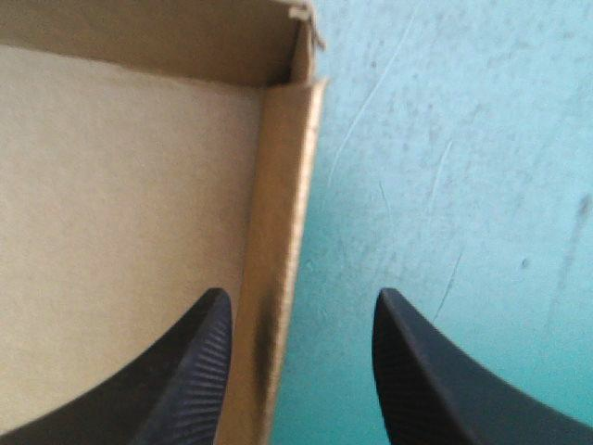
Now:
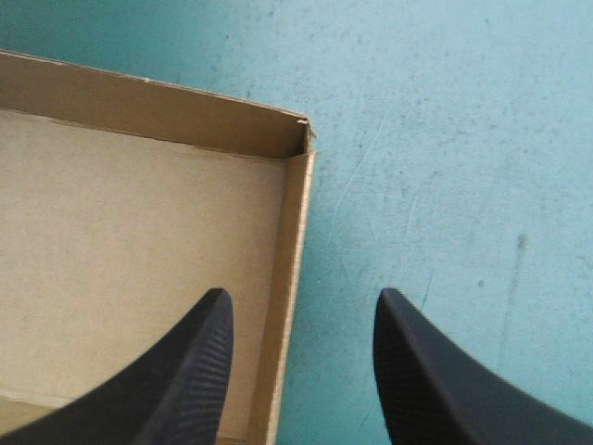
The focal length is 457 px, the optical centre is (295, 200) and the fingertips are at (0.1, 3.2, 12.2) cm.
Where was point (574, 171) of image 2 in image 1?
out of view
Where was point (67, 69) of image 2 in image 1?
out of view
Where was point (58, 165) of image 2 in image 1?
out of view
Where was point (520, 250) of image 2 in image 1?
[581, 217]
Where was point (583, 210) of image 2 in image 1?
out of view
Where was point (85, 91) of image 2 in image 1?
out of view
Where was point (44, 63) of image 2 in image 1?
out of view
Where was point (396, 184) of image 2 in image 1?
[421, 124]
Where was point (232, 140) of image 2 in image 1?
[178, 56]
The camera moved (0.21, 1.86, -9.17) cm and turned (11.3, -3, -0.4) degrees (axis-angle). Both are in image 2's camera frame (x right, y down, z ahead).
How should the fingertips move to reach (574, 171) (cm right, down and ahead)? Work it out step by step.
Match in image 1: out of view, so can't triangulate
Depth by eye ≈ 30.0 cm
Right of the camera ≈ 18.1 cm
Down from the camera ≈ -1.9 cm
Offset = (right, down, depth) − fingertips = (18.1, -1.9, 30.0) − (0.1, 3.2, 12.2) = (18.0, -5.1, 17.8) cm
Would the fingertips close on that exact spot? no
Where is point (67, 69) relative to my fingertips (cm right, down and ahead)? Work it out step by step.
Match in image 1: out of view, so can't triangulate
Depth by eye ≈ 20.6 cm
Right of the camera = (x − centre x) × depth ÷ focal length = (67 − 295) × 20.6 ÷ 457 = -10.3 cm
Down from the camera = (y − centre y) × depth ÷ focal length = (69 − 200) × 20.6 ÷ 457 = -5.9 cm
Offset = (right, down, depth) − fingertips = (-10.3, -5.9, 20.6) − (0.1, 3.2, 12.2) = (-10.4, -9.1, 8.4) cm
Would the fingertips close on that exact spot? no
